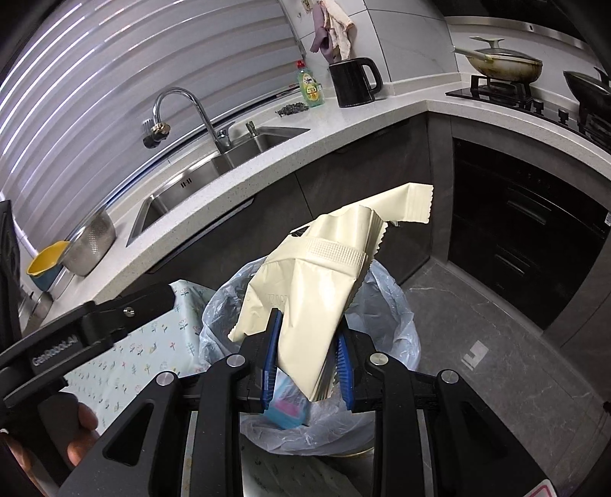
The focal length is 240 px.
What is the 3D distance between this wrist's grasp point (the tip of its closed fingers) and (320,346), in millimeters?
36

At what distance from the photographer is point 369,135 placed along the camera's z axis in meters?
0.545

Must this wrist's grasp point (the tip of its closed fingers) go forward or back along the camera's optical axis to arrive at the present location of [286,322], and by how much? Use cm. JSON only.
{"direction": "back", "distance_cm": 2.8}

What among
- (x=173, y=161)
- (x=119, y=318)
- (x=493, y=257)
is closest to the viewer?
(x=119, y=318)

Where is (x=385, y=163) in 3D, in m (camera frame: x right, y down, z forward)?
(0.225, -0.270, 0.620)

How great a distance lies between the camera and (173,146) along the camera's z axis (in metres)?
0.805

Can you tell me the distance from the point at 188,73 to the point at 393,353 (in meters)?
1.126

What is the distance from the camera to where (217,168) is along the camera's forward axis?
0.831 meters

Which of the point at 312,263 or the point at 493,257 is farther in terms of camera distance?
the point at 493,257

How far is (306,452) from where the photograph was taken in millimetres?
180

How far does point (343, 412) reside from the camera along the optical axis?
16.6cm

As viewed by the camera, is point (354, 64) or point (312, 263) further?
point (354, 64)

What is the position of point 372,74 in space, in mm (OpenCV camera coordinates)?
(224, -623, 610)

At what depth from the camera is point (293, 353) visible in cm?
9.6

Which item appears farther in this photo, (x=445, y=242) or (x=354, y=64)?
(x=445, y=242)

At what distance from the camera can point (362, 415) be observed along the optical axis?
6.23 inches

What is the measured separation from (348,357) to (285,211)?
48.7 centimetres

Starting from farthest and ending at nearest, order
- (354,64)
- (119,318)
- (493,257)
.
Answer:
1. (493,257)
2. (354,64)
3. (119,318)

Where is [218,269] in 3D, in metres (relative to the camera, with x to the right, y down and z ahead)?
(-0.207, 0.028, 0.525)

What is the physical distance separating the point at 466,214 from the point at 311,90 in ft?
2.535

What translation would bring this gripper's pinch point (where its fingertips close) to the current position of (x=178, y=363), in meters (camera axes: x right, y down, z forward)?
(-0.174, 0.106, 0.132)

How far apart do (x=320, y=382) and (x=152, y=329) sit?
1.175 feet

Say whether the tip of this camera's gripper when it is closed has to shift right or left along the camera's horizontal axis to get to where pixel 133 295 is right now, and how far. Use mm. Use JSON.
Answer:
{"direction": "left", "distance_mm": 93}

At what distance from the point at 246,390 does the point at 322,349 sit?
0.123 feet

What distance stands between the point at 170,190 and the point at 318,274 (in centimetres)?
90.8

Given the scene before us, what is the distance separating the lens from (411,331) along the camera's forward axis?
0.637 feet

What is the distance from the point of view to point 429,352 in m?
0.800
